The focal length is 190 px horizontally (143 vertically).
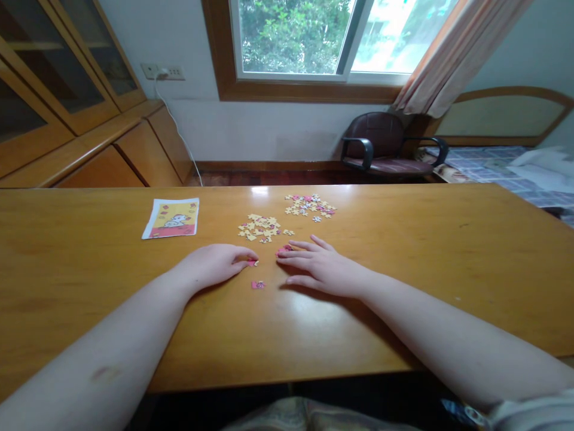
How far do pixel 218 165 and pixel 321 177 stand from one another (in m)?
1.027

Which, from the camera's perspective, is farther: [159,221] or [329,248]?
[159,221]

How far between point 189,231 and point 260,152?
1.639 metres

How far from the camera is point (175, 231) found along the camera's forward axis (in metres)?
0.389

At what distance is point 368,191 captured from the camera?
0.574 meters

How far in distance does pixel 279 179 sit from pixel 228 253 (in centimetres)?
163.4

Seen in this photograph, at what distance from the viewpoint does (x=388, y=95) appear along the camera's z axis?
4.708 ft

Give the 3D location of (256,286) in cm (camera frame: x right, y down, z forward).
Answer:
(-5.3, 16.2, 31.9)

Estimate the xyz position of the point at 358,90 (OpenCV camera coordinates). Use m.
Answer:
(0.495, -1.177, 1.369)

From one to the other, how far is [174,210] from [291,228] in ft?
0.955

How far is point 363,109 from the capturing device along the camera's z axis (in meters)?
1.517

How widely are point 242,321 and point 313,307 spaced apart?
11.2 centimetres

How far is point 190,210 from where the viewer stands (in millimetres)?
442

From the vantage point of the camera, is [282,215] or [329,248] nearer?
[329,248]

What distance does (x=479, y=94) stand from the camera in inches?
54.98

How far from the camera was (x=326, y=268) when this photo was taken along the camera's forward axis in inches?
11.26

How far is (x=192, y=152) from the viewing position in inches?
61.88

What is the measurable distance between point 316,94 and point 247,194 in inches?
54.85

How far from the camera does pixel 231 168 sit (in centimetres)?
177.7

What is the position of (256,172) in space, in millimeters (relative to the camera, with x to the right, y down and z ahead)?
(-307, -564, 1825)
